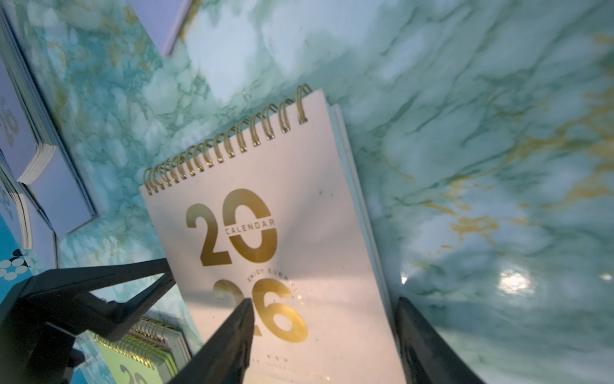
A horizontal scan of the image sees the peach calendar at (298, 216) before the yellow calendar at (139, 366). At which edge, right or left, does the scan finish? left
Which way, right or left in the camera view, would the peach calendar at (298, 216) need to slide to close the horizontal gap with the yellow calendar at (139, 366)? left
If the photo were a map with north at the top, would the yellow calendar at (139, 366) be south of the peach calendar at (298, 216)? yes
